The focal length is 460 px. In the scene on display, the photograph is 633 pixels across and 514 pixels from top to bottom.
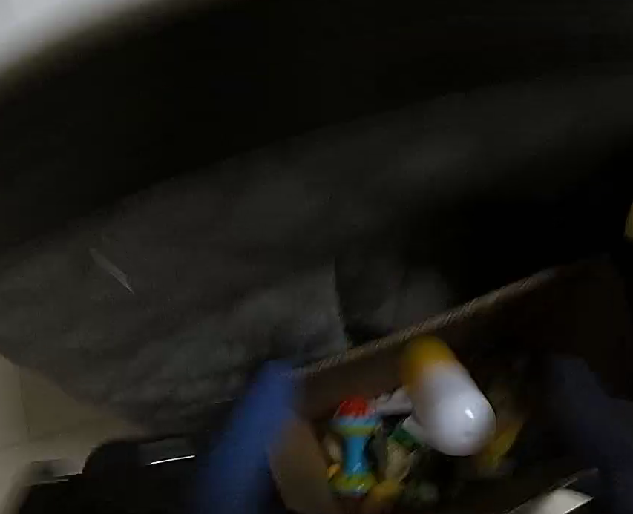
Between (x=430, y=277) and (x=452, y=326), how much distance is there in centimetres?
9.9

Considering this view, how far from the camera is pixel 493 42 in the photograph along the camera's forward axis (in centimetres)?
13.8

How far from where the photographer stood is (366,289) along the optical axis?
12.81 inches

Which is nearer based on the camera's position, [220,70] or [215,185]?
[220,70]

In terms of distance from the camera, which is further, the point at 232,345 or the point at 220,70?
the point at 232,345

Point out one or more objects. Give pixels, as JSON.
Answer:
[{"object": "open cardboard box", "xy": [464, 350]}, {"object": "yellow cap", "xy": [426, 352]}]

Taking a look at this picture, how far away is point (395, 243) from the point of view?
273mm

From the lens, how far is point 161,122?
0.131 m

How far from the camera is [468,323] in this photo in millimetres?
434

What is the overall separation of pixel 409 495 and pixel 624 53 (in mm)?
560

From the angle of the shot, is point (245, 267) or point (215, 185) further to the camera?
point (245, 267)

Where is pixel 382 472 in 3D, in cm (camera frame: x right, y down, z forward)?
(7.5, 28.7, 55.5)

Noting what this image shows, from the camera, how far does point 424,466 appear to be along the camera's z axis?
545 mm

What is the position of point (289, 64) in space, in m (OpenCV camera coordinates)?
(-0.010, -0.056, 0.126)

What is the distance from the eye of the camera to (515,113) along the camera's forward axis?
0.595 feet

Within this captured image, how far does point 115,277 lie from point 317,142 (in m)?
0.113

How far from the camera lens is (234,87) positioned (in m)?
0.128

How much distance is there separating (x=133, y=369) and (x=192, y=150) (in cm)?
20.2
